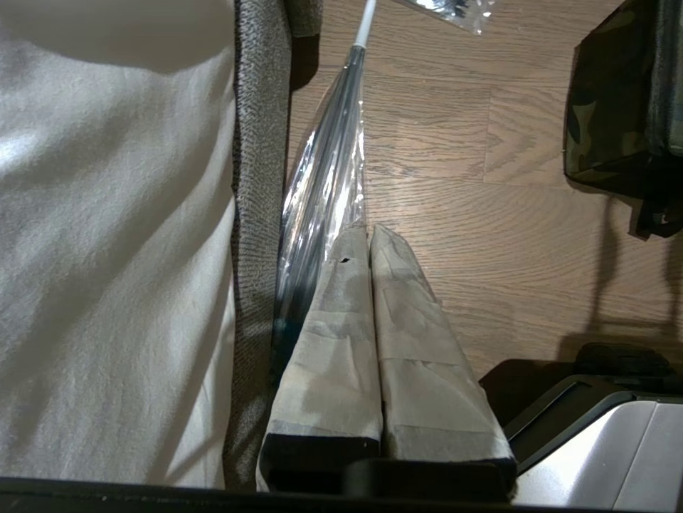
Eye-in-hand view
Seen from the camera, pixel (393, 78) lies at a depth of 63.1 cm.
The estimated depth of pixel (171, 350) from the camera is 19.6 cm.
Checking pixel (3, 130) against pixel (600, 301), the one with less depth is pixel (3, 130).
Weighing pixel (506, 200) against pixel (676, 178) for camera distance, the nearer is pixel (676, 178).
